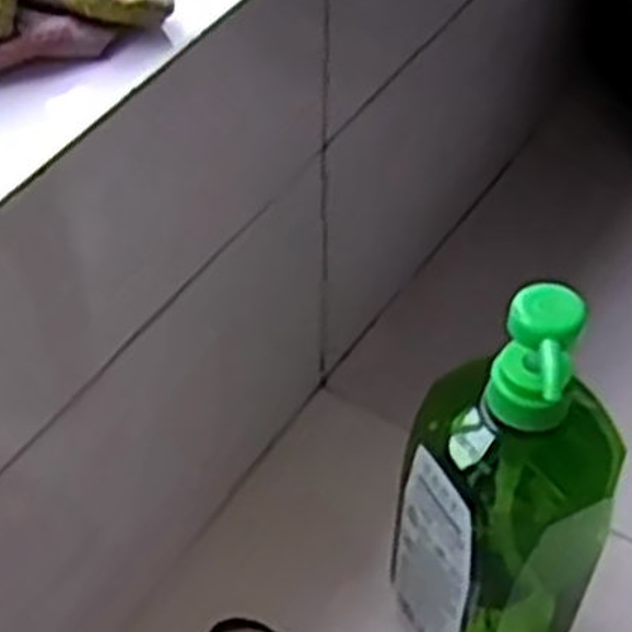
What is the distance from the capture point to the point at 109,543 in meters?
0.739

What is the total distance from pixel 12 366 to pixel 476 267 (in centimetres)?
40.6

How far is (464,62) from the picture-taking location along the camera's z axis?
0.851m

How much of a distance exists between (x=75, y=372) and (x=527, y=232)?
39.9cm

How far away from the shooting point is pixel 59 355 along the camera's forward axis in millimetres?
710

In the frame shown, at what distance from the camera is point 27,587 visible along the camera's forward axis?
2.400 ft

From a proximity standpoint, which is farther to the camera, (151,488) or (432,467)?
(151,488)

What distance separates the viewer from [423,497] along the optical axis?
1.732 ft

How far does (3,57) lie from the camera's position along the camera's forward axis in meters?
0.433

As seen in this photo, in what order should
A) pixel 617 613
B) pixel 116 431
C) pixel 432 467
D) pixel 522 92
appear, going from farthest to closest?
1. pixel 522 92
2. pixel 116 431
3. pixel 617 613
4. pixel 432 467

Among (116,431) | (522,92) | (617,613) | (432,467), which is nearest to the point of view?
(432,467)

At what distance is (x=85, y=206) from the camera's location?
26.80 inches

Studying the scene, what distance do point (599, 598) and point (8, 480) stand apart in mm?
395

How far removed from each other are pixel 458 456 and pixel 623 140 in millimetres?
466

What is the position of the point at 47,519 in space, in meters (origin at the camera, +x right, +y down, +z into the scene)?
(-0.188, 0.143, 0.731)

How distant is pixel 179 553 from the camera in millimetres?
743

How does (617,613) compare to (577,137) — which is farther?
(577,137)

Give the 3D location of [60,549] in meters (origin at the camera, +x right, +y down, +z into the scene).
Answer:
(-0.179, 0.165, 0.732)

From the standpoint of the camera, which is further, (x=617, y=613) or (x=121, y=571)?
(x=121, y=571)

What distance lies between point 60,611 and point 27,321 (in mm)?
210

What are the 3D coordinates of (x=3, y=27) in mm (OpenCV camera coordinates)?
(-127, -117, 432)

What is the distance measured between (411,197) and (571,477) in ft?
1.393

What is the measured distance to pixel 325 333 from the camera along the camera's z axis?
0.753m
